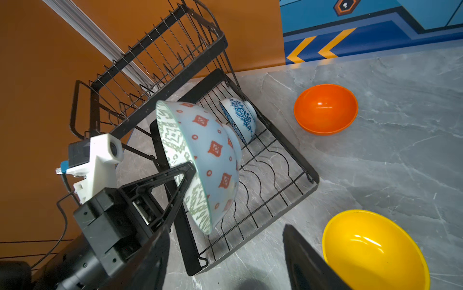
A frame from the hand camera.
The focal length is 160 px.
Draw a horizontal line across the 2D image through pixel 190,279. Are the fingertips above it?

Yes.

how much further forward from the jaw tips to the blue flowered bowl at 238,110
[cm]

27.0 cm ahead.

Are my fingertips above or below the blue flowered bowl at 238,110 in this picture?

The fingertips appear below the blue flowered bowl at 238,110 in the picture.

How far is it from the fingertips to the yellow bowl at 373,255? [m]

My estimate: 0.297 m.

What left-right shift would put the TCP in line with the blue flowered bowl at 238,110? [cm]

My estimate is 3.1 cm to the right.

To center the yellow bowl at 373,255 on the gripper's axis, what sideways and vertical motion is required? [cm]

It's 22.8 cm to the right and 17.0 cm down in the gripper's frame.

